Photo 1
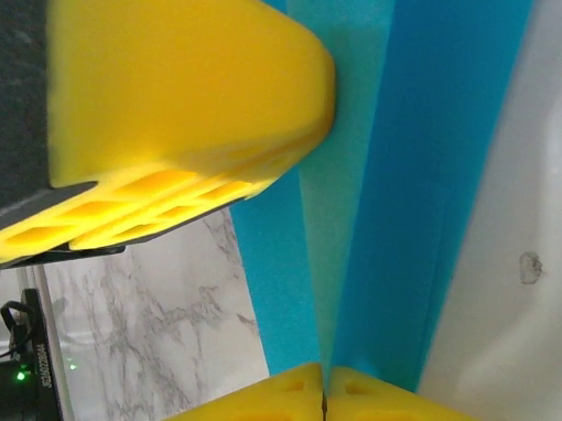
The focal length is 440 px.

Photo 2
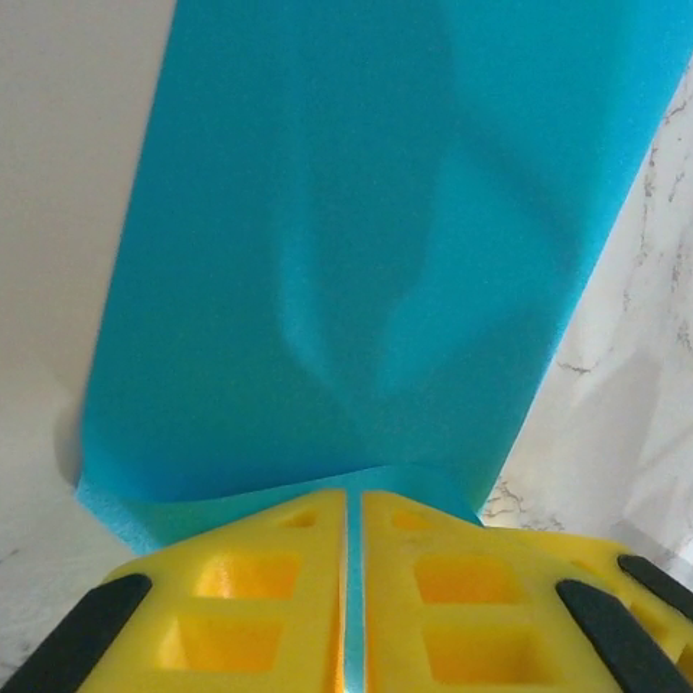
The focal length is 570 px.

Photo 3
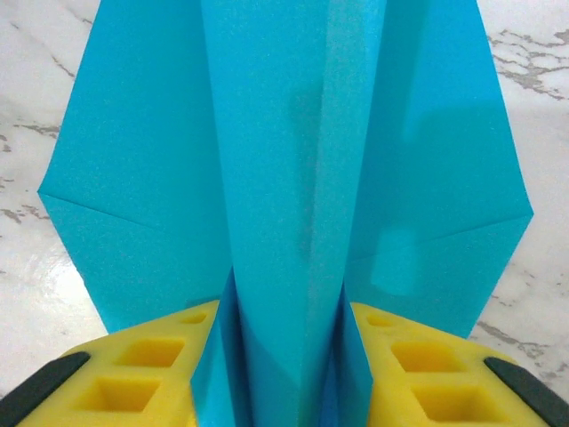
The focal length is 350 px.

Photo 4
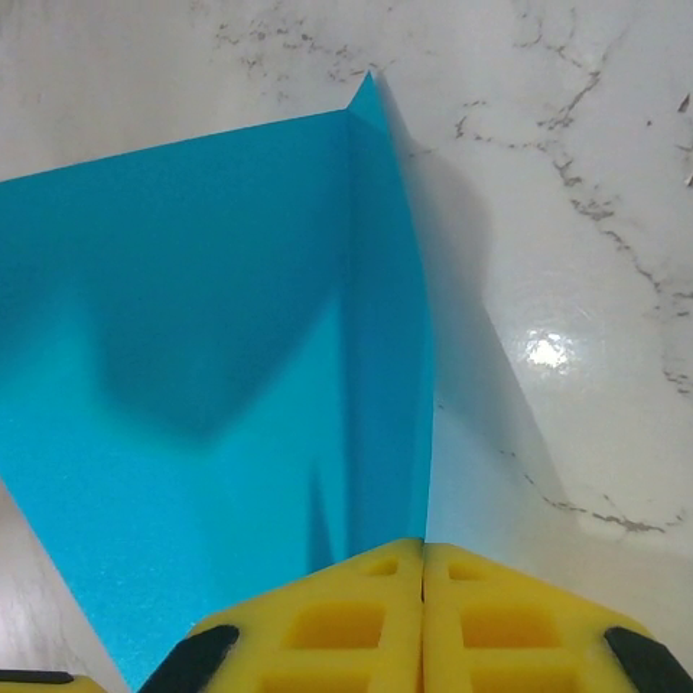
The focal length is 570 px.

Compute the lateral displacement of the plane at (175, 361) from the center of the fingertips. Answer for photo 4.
Left by 4.7 centimetres
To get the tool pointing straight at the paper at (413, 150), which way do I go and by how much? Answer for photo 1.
Right by 1.5 centimetres / up by 5.1 centimetres
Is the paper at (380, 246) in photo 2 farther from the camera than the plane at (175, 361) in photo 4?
No
